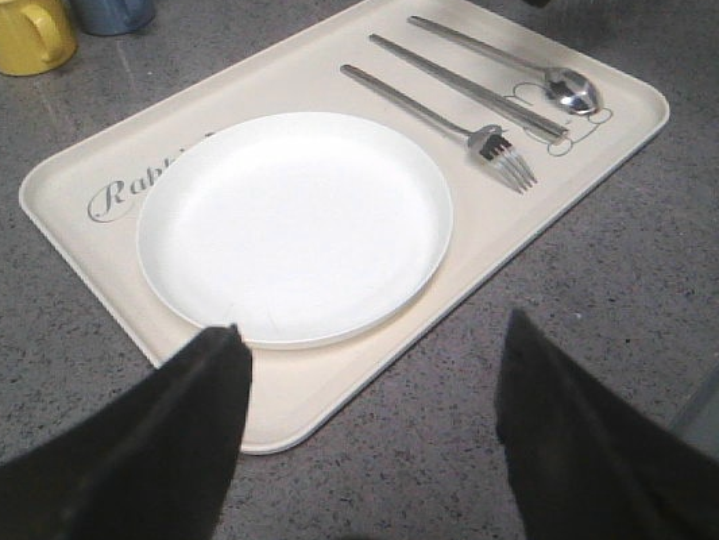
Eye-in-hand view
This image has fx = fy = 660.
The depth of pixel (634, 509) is 7.4 centimeters.
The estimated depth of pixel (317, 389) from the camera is 33.8 centimeters.
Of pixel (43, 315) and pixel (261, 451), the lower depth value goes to pixel (261, 451).
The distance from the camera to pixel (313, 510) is 30.3 centimeters.
